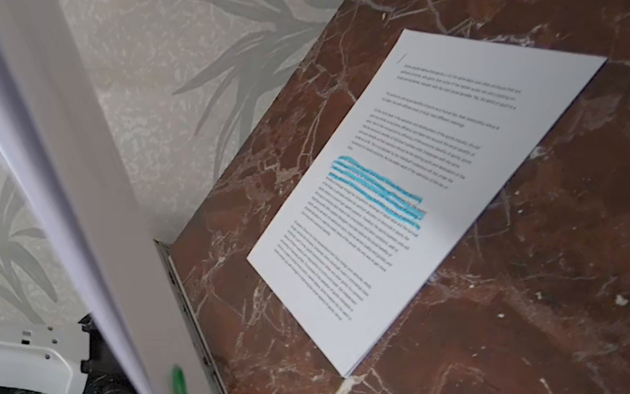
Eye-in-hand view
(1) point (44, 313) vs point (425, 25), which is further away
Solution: point (44, 313)
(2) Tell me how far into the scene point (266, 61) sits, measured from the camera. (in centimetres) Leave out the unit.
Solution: 79.0
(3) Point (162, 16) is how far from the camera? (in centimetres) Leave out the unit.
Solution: 68.5
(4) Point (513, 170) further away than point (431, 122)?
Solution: No
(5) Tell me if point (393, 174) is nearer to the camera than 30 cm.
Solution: No
